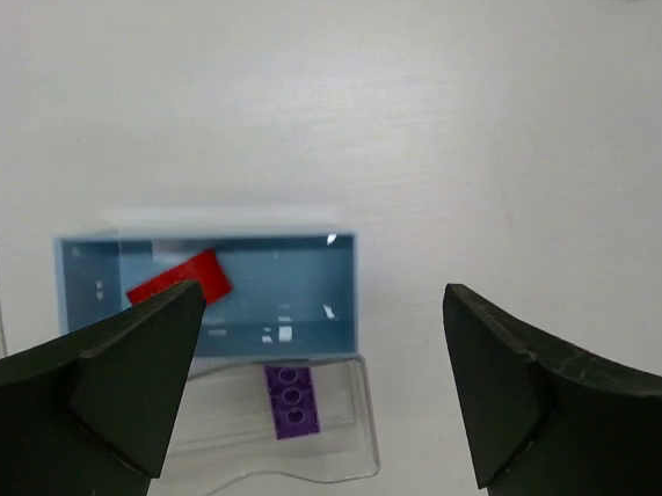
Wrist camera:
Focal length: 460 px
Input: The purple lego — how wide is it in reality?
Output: About 0.030 meters, judging by the image.
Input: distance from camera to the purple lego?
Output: Depth: 0.313 meters.
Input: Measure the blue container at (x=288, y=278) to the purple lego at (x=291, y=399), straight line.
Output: They're about 0.083 meters apart.
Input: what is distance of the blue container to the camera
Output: Estimated at 0.325 meters.
